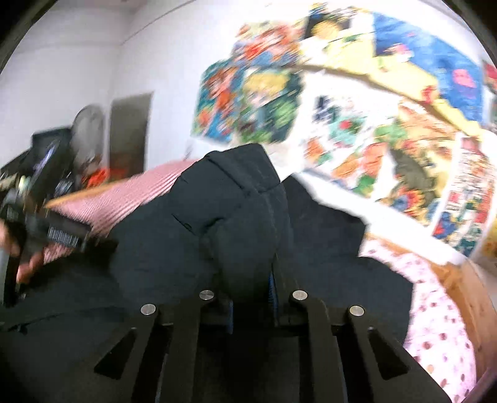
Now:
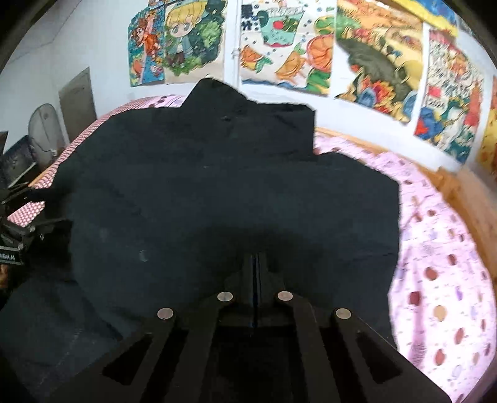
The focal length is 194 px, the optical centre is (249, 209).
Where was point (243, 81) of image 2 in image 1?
[302, 170]
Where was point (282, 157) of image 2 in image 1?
[338, 259]
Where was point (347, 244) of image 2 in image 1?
hidden
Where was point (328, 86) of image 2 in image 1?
[372, 190]
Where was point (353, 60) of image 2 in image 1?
[397, 170]
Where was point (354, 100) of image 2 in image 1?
[391, 204]
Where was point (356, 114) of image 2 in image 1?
[389, 217]
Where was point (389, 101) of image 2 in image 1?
[417, 207]
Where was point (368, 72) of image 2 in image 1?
[407, 181]
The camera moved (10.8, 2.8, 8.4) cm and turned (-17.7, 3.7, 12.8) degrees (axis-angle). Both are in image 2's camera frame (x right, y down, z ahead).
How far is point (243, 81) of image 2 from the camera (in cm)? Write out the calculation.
Same point in image 1: (302, 170)
Lens distortion: too large to triangulate
Depth: about 47.7 cm
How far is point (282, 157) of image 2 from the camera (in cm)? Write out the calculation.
Same point in image 1: (338, 259)
Lens distortion: too large to triangulate
Depth: about 27.8 cm
